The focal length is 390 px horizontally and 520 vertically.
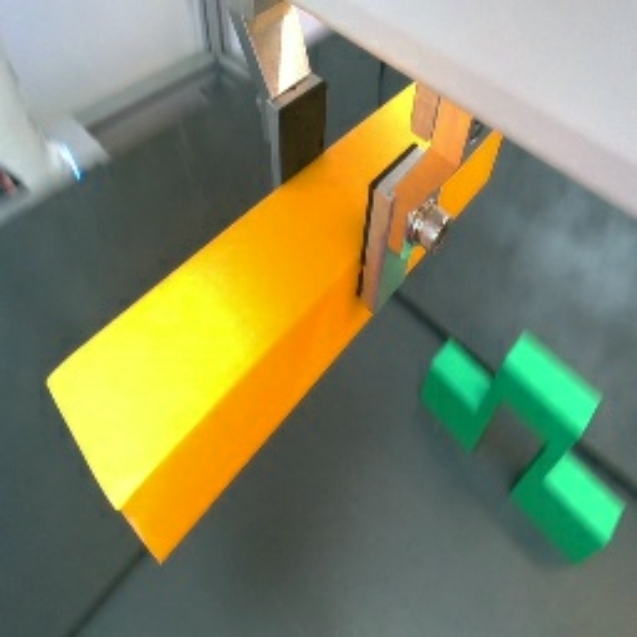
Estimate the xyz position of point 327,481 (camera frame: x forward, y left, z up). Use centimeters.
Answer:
(34.6, -1.4, -10.7)

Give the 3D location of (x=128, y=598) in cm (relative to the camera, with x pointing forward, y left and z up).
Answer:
(29.7, 14.1, -16.0)

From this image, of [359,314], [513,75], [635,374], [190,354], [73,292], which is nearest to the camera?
[513,75]

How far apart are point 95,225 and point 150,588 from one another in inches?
8.37

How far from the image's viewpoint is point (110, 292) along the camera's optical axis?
0.960ft

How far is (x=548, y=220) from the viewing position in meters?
0.361

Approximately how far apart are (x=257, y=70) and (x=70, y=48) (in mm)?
611

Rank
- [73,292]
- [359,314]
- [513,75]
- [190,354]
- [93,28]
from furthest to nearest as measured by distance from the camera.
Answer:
[93,28], [73,292], [359,314], [190,354], [513,75]

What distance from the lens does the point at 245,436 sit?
0.131 metres

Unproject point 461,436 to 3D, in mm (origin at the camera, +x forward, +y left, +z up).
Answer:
(363, -141, -81)

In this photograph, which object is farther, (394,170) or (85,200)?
(85,200)

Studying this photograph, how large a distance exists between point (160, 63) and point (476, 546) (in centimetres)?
73.9

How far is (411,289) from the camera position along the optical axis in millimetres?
457

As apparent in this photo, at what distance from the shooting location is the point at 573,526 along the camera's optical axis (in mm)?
299

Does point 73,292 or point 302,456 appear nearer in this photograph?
point 73,292

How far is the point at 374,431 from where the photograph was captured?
1.217 feet

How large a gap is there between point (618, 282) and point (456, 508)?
0.210 m

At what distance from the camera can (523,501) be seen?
1.088ft

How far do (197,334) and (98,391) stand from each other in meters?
0.030

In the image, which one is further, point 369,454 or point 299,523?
point 369,454

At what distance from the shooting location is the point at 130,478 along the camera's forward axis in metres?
0.099

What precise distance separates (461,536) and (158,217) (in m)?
0.319

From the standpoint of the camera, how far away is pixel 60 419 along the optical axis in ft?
0.902
